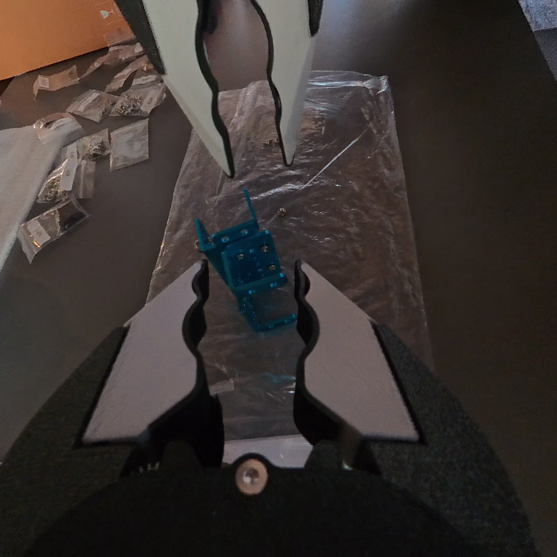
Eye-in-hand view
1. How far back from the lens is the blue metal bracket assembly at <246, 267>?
0.157 metres.
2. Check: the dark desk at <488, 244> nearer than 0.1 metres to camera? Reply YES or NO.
NO.
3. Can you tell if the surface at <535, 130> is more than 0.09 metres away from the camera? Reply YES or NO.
YES.
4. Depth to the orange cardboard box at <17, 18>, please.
0.322 metres.
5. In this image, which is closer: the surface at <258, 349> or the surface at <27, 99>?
The surface at <258, 349>.
